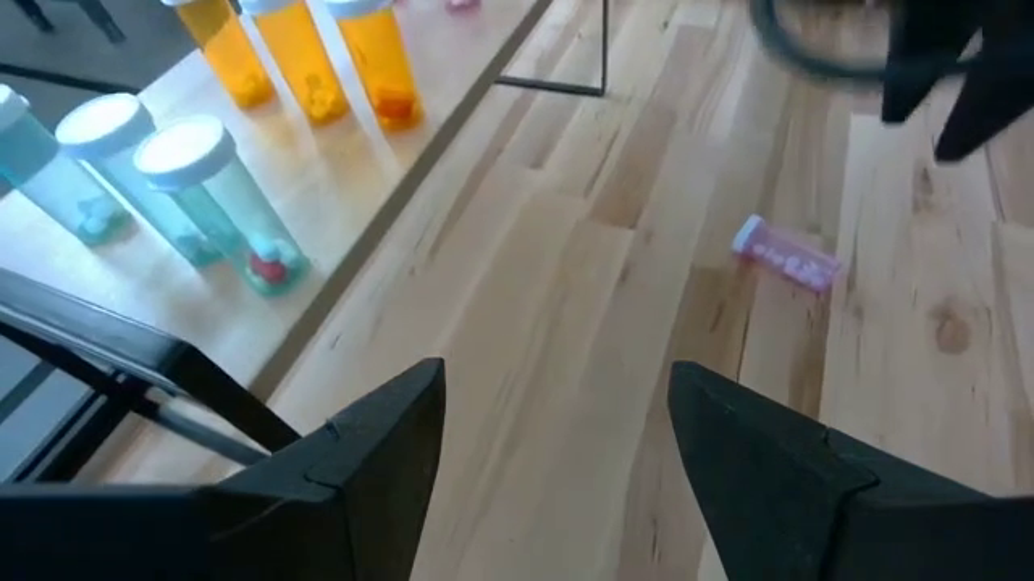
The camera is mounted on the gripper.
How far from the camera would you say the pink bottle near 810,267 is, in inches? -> I'd estimate 13.3 in.
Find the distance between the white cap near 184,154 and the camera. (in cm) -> Approximately 14.9 cm.
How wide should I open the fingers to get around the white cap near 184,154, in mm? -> 25 mm, roughly.
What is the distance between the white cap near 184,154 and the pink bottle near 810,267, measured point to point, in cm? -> roughly 34.3 cm
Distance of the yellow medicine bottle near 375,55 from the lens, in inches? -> Around 8.5 in.
